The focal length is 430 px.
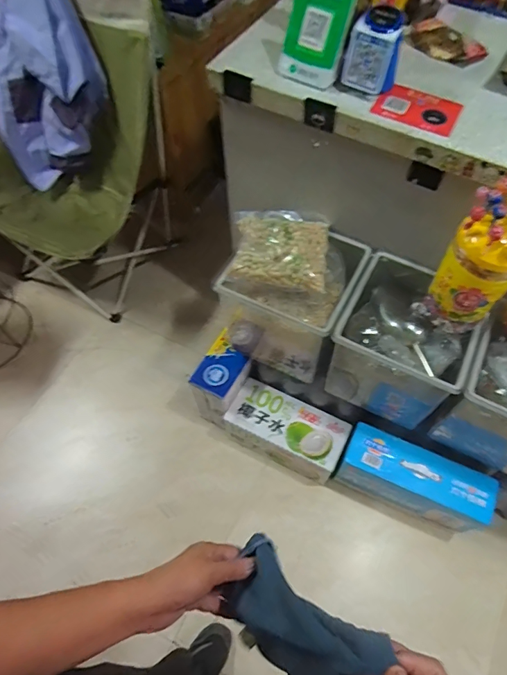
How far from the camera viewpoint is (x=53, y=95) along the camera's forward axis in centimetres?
148.7

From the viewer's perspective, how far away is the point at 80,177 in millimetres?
1741

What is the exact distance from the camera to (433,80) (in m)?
0.938

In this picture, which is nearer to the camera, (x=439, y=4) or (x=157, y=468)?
(x=439, y=4)

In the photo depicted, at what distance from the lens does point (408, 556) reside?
1272 millimetres

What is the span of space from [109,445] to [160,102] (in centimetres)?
115.2

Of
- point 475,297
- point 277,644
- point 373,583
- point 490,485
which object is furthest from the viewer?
point 373,583

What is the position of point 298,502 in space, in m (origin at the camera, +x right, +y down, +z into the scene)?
(0.148, 0.538, 1.363)

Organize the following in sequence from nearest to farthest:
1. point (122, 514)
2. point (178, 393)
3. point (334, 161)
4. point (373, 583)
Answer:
point (334, 161)
point (373, 583)
point (122, 514)
point (178, 393)

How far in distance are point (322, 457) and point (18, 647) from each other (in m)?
0.990

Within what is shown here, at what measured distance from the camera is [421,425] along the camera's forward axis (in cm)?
109.8

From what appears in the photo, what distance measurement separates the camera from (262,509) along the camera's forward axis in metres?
1.377

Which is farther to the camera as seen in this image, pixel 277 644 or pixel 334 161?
pixel 334 161

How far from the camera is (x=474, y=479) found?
115.1cm

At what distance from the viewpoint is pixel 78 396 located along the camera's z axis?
65.22 inches

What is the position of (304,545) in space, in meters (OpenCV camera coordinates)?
(0.163, 0.658, 1.320)

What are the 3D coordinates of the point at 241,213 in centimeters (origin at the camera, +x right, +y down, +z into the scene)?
(-2.8, -31.7, 113.9)

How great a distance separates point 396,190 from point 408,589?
1137mm

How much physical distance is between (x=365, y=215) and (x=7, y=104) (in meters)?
1.295

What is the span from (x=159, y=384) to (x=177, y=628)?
81.3 cm

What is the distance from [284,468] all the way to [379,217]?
0.842m

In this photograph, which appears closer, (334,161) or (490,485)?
(334,161)

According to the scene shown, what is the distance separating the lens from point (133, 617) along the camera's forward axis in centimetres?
39.3
